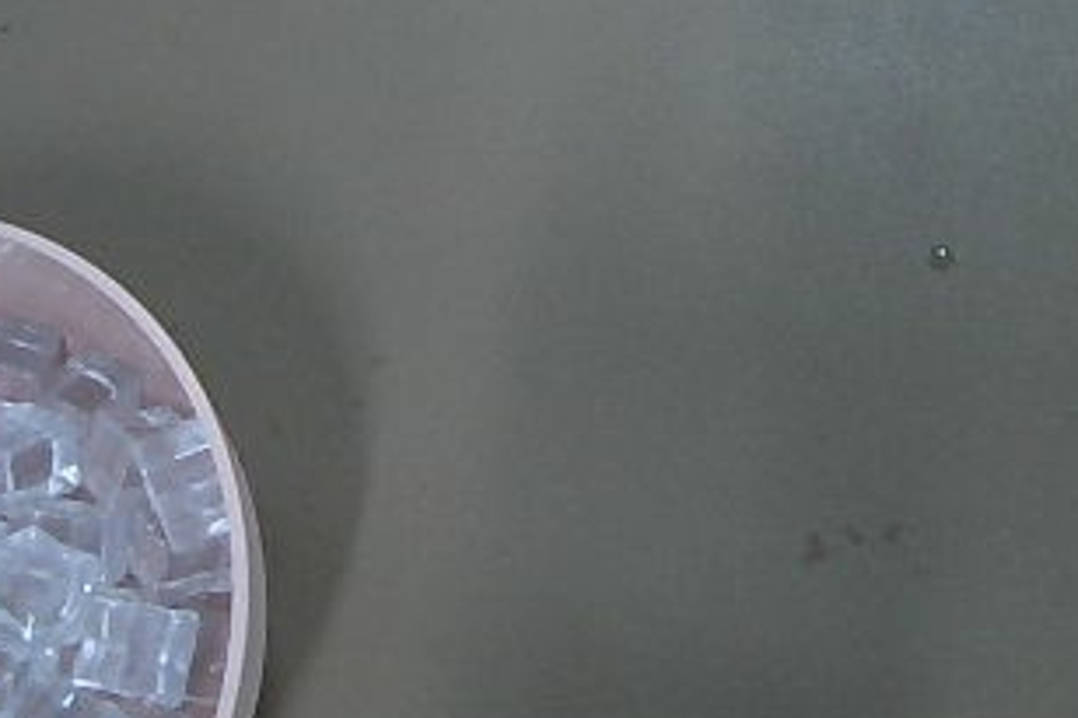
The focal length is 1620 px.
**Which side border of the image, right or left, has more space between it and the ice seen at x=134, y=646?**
right

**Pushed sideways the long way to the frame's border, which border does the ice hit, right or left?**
right

